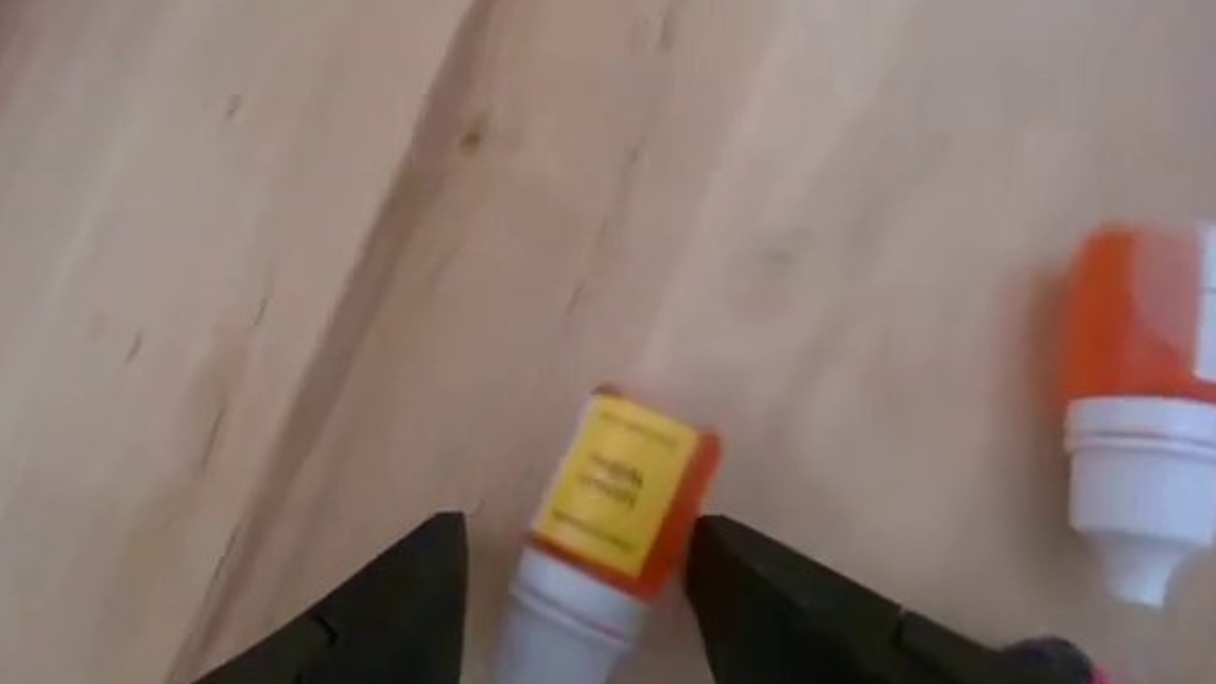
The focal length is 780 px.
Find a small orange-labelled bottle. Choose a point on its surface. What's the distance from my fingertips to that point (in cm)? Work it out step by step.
Where the fingertips would meet: at (587, 556), depth ≈ 11.0 cm
Small orange-labelled bottle: at (1169, 280), depth ≈ 9.5 cm
Forward = object depth − fingertip depth = 9.5 − 11.0 = -1.5 cm
Right of the fingertips ≈ 7.1 cm
Down from the fingertips ≈ -3.6 cm
Distance = √(forward² + right² + down²) = √((-1.5)² + 7.1² + (-3.6)²) = 8.1 cm
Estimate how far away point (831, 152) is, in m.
0.108
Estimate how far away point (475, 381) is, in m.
0.108
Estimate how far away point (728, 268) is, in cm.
10.8
